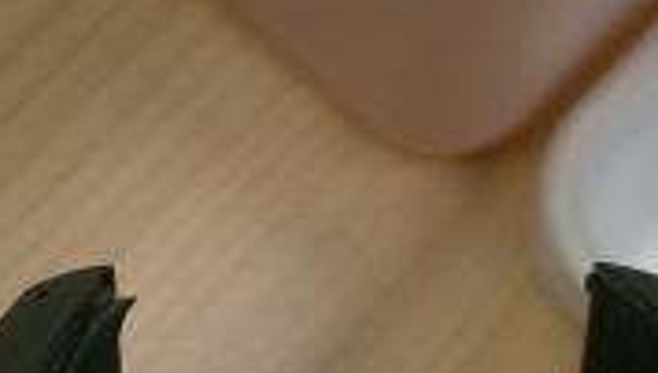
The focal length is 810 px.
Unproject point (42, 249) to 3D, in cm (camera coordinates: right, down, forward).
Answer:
(-6.3, 1.4, 17.1)

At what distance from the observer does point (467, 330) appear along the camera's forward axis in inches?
6.75

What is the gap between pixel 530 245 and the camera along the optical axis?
17.9cm

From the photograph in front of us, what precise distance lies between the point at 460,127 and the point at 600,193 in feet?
0.125

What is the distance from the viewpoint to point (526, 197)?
0.183 m

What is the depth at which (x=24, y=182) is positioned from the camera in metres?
0.177

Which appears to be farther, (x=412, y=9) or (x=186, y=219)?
(x=186, y=219)

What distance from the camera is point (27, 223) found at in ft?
0.568

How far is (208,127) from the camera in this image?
0.605ft

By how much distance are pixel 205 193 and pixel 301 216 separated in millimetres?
22

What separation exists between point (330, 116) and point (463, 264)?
1.78 inches

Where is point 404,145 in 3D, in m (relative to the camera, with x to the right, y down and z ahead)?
(0.016, -0.009, 0.182)

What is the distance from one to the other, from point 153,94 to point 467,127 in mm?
71

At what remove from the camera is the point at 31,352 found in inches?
3.03

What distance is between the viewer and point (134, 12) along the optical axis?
0.636 feet

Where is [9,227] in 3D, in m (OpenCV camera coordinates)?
(-0.071, 0.009, 0.173)

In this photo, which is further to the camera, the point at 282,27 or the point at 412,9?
the point at 282,27

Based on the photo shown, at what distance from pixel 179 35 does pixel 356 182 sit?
0.181 ft

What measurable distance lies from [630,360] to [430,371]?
3.10 inches

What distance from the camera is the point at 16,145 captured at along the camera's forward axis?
180mm
